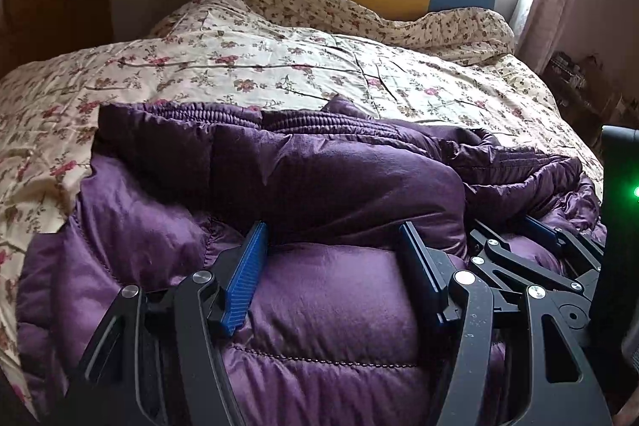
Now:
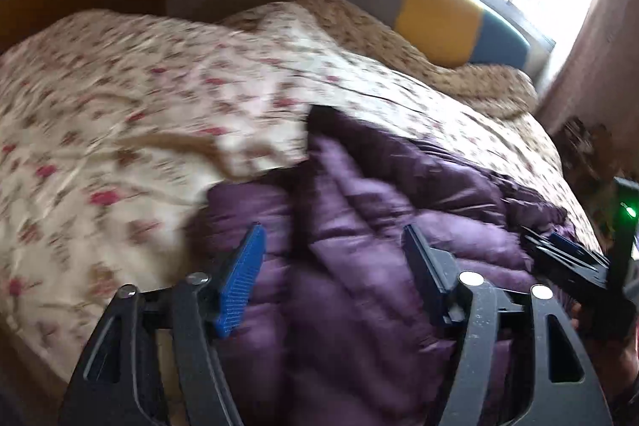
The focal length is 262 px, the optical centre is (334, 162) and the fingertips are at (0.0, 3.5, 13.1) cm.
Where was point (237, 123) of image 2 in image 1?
[87, 152]
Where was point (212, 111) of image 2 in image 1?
[76, 141]
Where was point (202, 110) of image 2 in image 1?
[67, 144]
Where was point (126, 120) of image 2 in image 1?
[17, 174]
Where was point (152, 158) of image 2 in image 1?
[24, 212]
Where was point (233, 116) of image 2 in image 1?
[88, 143]
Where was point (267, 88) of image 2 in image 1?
[141, 94]
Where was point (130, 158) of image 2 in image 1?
[14, 214]
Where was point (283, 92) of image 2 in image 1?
[158, 94]
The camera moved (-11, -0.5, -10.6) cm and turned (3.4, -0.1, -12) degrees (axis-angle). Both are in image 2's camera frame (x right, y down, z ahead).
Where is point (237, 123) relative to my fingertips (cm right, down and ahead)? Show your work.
Same point in image 1: (87, 152)
Lens distortion: too large to triangulate
Estimated depth ≈ 27.3 cm
Right of the camera ≈ -10.7 cm
Down from the camera ≈ -4.2 cm
Offset = (right, down, depth) − fingertips = (-10.7, -4.2, 27.3) − (0.0, 3.5, 13.1) = (-10.7, -7.7, 14.2) cm
Between the fingers? no
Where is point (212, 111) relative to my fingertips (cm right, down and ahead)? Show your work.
Same point in image 1: (76, 141)
Lens distortion: too large to triangulate
Estimated depth ≈ 27.2 cm
Right of the camera ≈ -13.9 cm
Down from the camera ≈ -5.8 cm
Offset = (right, down, depth) − fingertips = (-13.9, -5.8, 27.2) − (0.0, 3.5, 13.1) = (-13.9, -9.3, 14.1) cm
Between the fingers? no
